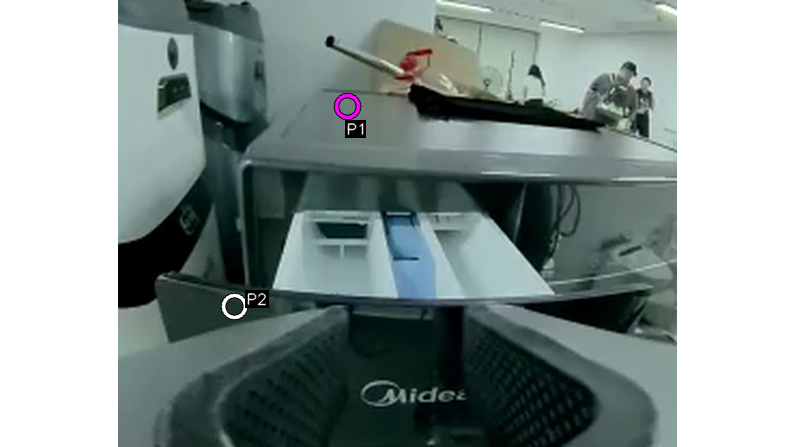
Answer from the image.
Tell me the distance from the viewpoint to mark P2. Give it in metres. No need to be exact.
~0.11 m
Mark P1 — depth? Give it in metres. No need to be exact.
~0.46 m
